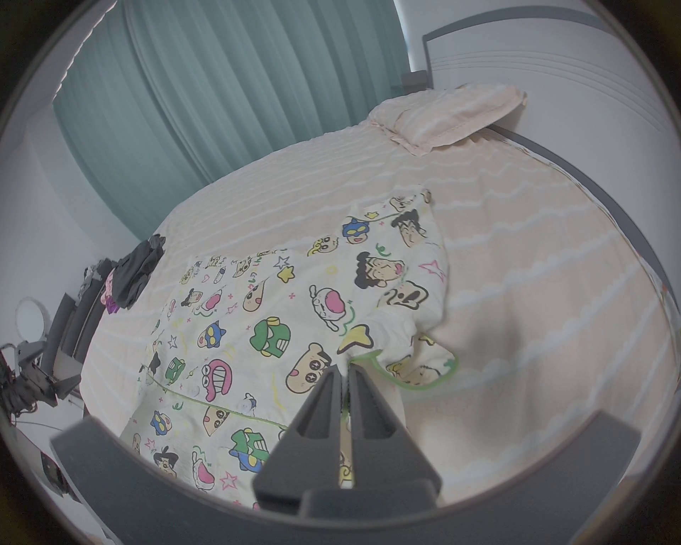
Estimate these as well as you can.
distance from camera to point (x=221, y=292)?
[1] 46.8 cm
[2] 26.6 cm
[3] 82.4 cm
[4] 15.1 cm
2

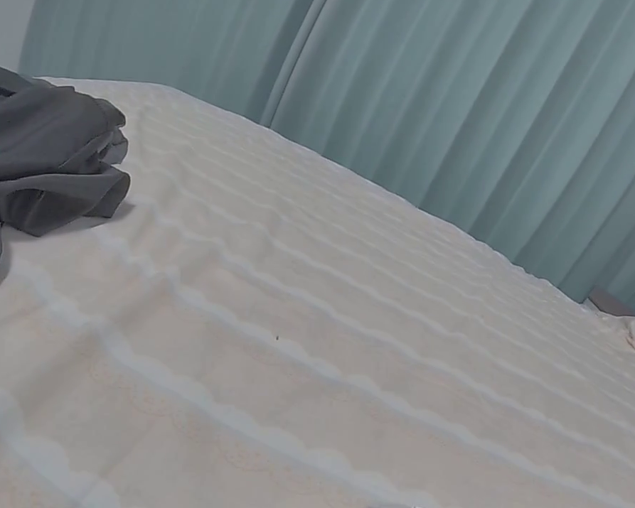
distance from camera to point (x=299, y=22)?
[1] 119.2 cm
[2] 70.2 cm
1

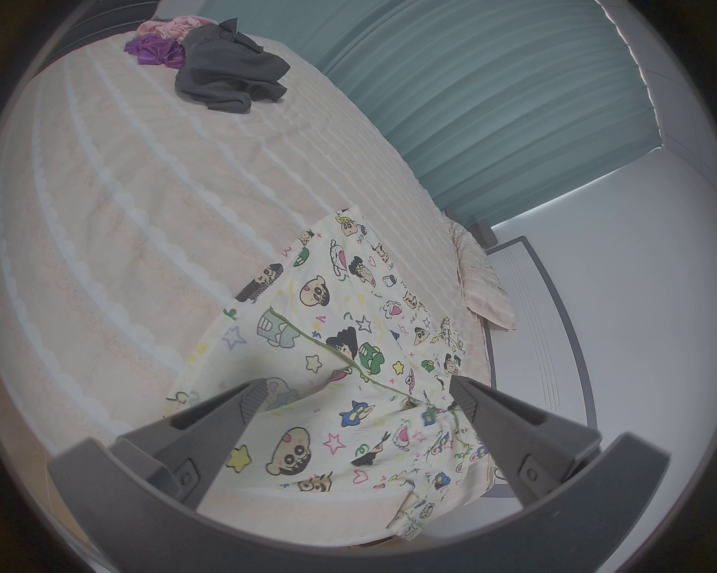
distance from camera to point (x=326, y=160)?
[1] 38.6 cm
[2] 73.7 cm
1

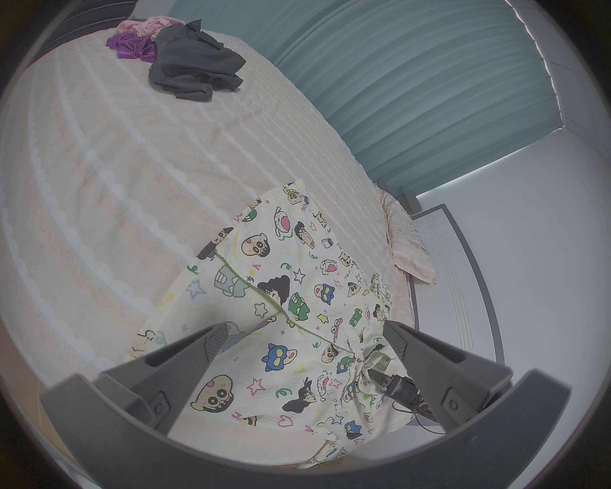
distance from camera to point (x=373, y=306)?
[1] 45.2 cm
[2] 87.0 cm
1

